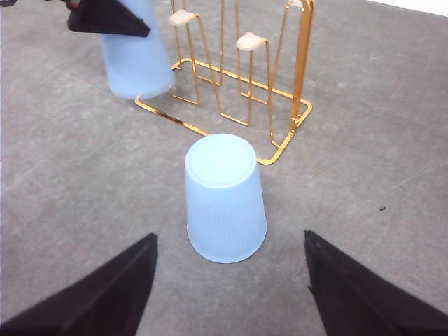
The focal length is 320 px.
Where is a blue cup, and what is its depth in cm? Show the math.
Pixel: (226, 225)
Edge pixels: (186, 199), (262, 197)
Size in pixels = sqrt((262 - 186)**2 + (199 - 197)**2) = 76 px
True size ~ 6.5 cm
Distance = focal length * true size / size in pixels = 320 * 6.5 / 76 = 27.4 cm
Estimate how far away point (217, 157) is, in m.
0.250
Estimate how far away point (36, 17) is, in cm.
63.9
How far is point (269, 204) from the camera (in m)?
0.344
